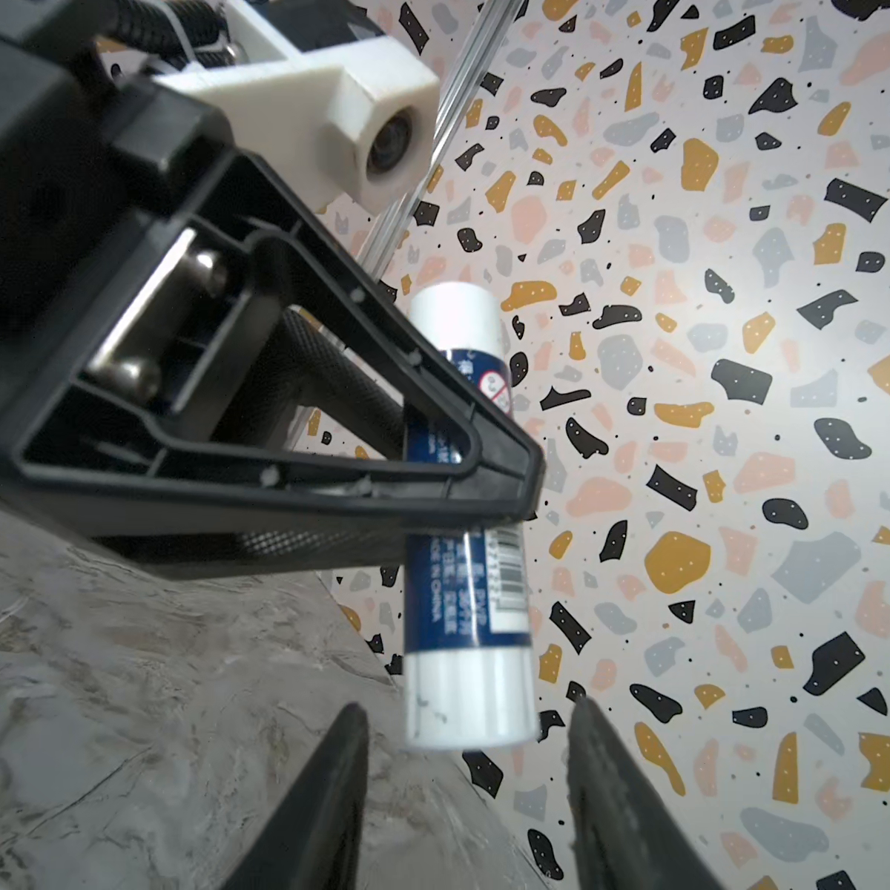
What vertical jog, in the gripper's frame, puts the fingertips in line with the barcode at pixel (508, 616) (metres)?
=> Up: 0.021 metres
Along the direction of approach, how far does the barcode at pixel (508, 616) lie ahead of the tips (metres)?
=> Approximately 0.005 metres
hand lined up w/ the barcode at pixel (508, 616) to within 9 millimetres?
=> No
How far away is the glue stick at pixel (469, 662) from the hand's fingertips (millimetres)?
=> Approximately 17 millimetres
